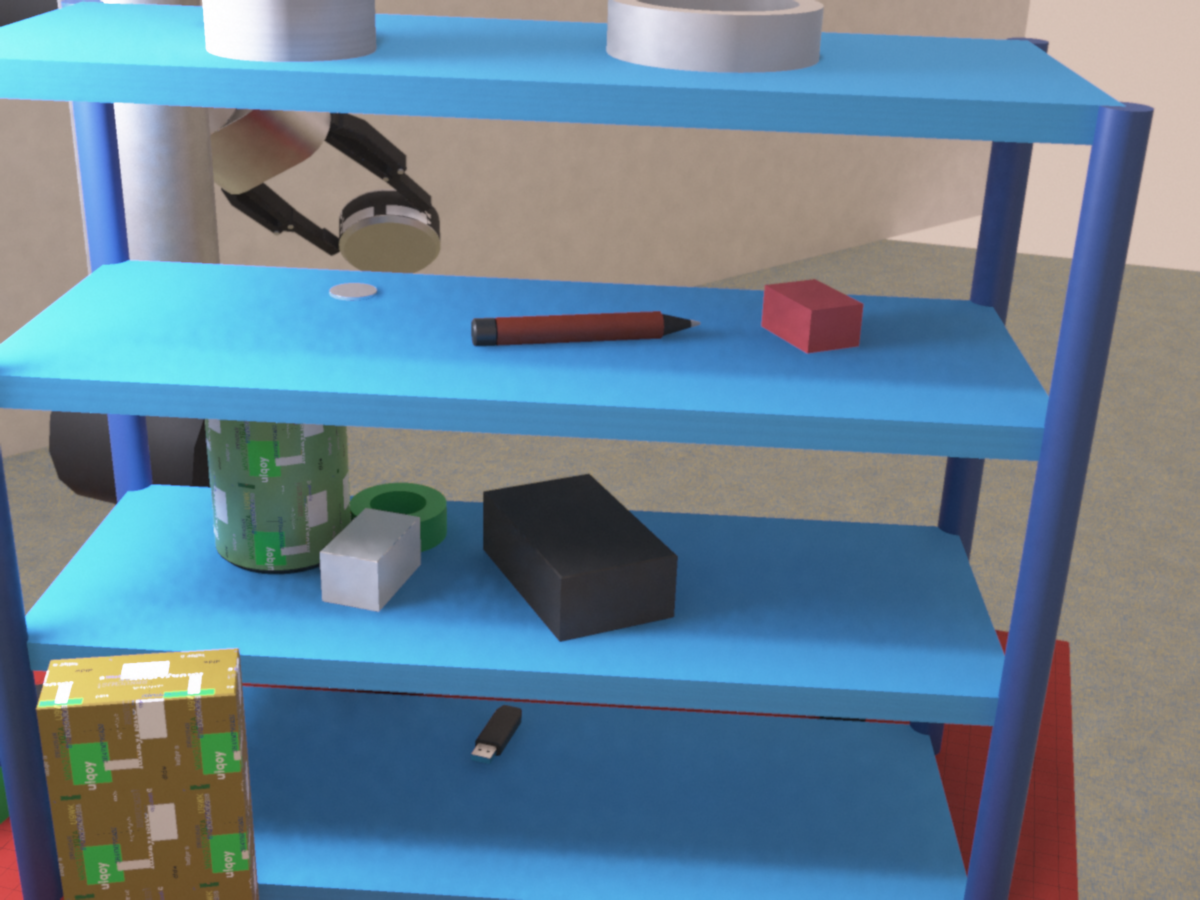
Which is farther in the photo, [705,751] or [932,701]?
[705,751]

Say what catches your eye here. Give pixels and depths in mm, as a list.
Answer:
- plug [497, 733]: 878 mm

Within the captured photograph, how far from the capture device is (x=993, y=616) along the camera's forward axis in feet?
9.300

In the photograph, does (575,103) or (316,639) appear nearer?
(575,103)

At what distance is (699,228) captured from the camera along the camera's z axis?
4667 mm

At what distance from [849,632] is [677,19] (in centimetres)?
31.9

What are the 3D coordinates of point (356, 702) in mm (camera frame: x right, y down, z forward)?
(-154, 160, 920)

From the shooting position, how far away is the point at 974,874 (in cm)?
73.0

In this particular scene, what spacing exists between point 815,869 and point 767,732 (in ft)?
0.419

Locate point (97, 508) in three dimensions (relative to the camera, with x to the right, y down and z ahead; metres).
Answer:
(-1.083, 0.126, 3.133)

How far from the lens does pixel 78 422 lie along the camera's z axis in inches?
38.29

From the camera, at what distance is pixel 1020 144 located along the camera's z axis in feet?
2.487

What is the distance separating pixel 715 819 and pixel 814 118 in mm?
417

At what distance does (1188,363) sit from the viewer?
4.213 m

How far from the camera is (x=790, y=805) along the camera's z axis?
33.01 inches

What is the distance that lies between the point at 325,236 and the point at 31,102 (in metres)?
2.229

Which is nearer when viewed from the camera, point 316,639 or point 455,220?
point 316,639

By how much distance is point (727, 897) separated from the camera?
2.512 feet
